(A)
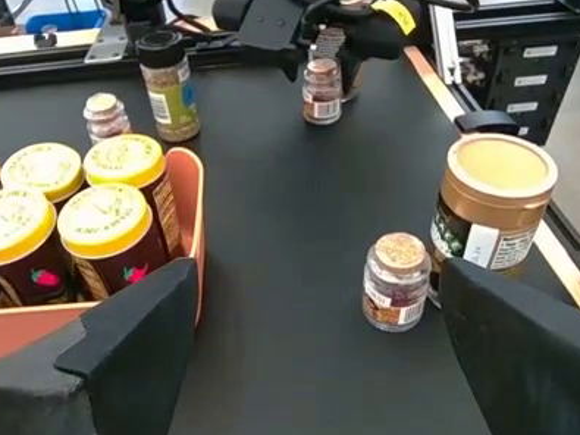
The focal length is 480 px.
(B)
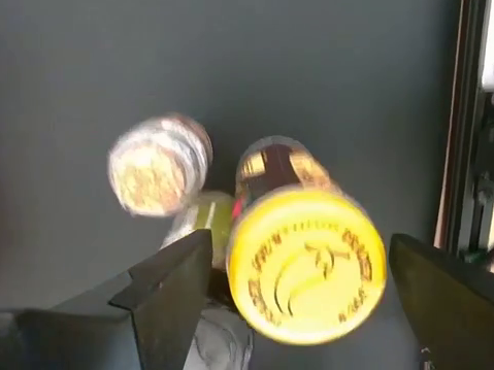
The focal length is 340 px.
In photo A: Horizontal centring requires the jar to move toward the left.
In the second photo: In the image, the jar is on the left.
